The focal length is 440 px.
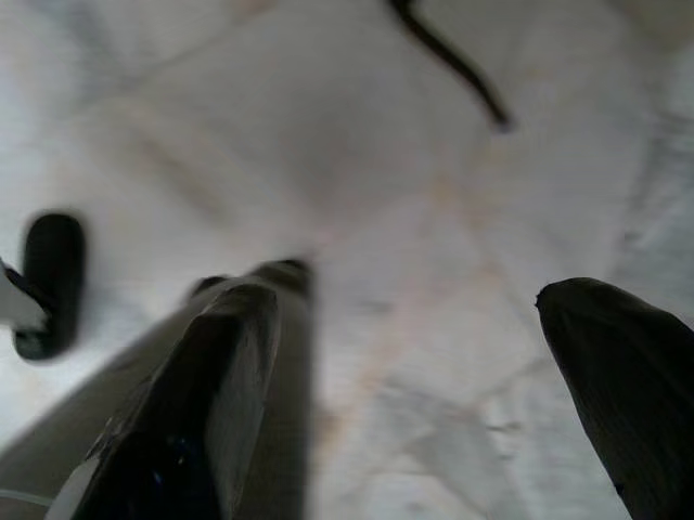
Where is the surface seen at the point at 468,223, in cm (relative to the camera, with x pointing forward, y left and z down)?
(65.0, -17.9, -4.3)

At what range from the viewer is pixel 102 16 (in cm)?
57.6

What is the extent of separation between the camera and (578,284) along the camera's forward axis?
3.64 inches

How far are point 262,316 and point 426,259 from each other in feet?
1.840

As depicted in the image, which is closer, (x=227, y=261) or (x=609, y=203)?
(x=227, y=261)

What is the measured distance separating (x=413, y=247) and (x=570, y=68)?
525 mm

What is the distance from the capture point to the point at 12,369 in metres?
0.582

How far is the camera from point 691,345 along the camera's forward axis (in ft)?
0.217

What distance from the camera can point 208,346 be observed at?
2.76 inches

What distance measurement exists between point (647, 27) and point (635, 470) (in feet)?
3.551

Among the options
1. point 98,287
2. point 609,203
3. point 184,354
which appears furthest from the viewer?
point 609,203

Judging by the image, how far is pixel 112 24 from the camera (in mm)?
579

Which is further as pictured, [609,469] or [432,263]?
[432,263]

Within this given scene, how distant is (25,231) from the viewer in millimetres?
578

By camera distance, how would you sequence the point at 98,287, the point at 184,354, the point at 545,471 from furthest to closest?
the point at 545,471, the point at 98,287, the point at 184,354

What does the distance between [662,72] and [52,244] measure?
1.114 meters

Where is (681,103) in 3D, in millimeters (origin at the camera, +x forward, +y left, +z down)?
(865, -663, -297)

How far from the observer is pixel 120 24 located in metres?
0.579

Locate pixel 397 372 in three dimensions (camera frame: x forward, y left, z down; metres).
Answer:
(0.641, -0.072, 0.177)

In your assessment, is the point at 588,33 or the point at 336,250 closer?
the point at 336,250

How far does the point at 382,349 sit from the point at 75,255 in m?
0.442

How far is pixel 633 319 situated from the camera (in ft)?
0.242

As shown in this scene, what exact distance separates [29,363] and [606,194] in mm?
977
